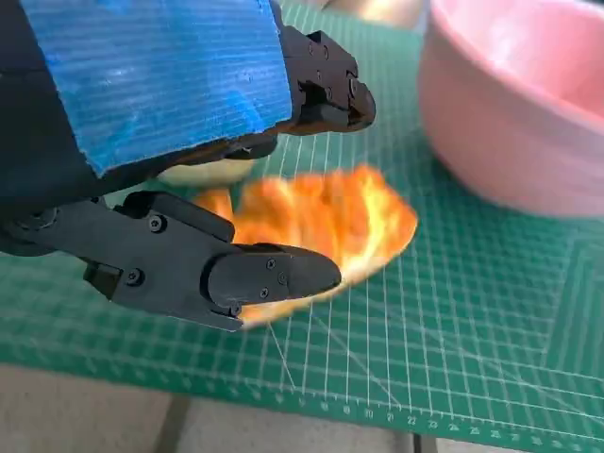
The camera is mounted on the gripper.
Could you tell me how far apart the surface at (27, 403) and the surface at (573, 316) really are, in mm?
276
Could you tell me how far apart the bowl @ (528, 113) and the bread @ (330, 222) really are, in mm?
112
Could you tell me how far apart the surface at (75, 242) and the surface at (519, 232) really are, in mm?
271
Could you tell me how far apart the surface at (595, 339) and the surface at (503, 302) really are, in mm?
56
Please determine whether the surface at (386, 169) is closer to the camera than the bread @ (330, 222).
No
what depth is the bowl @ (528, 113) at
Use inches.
7.0
